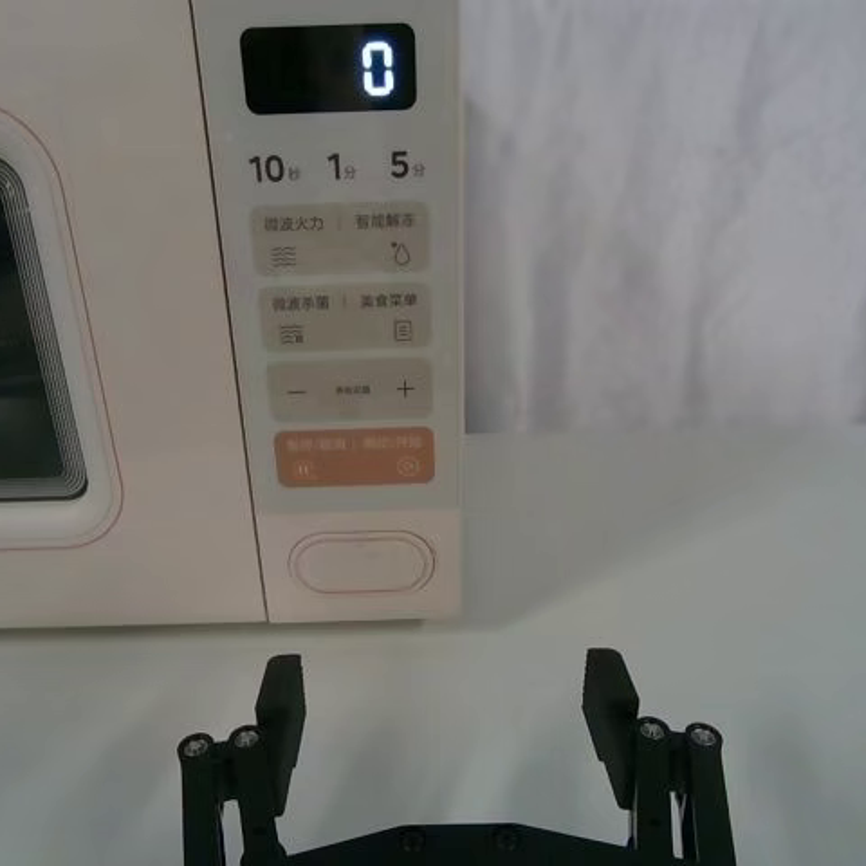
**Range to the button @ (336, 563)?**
The depth is 27.9 cm.

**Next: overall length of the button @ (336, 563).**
Looks like 5.7 cm.

